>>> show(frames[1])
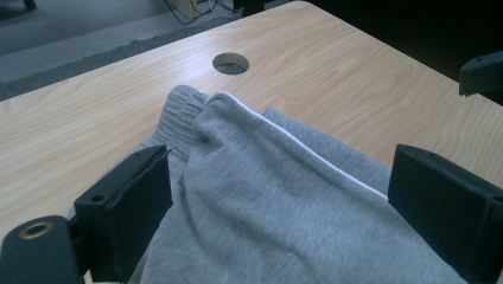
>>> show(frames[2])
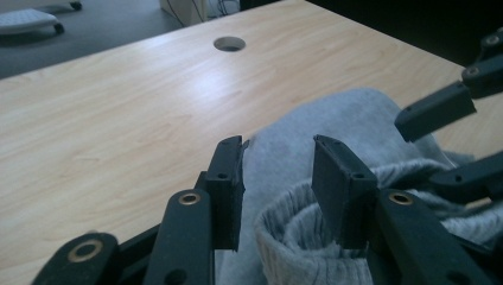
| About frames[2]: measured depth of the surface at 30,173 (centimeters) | 22.2 |
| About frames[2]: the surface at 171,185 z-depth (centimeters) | 22.2 |
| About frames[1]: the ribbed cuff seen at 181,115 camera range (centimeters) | 21.0 |
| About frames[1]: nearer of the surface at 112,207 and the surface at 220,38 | surface at 112,207 |
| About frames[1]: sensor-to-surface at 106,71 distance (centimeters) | 31.1 |
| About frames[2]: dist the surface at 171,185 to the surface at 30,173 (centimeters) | 12.4 |
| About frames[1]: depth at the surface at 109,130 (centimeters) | 25.9 |
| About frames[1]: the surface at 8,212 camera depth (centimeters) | 20.1 |
